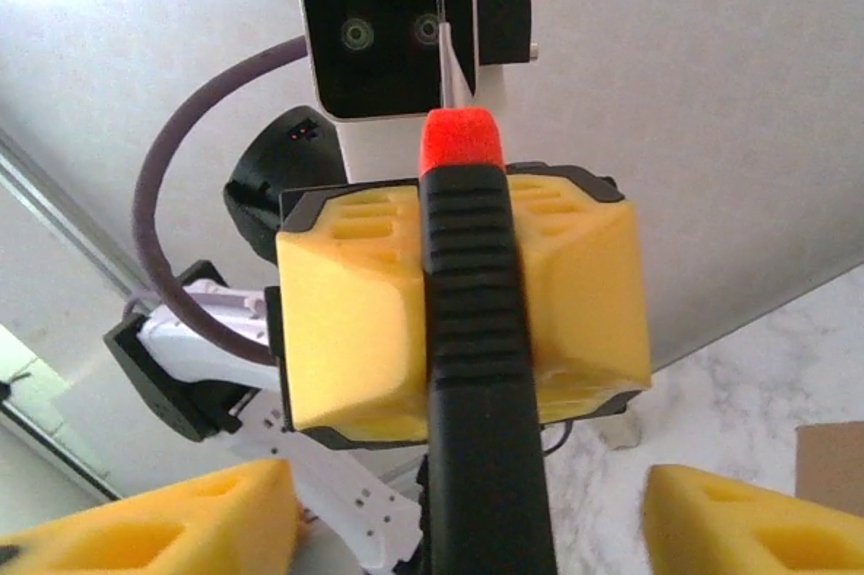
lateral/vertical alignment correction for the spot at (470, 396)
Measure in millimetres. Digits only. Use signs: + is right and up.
[0, 28]
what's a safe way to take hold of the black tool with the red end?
by the black handle, away from the metal tip
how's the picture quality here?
a bit grainy and soft
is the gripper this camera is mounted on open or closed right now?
it's open, with its two yellow fingers spread well apart.
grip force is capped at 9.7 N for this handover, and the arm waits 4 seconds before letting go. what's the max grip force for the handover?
9.7 N
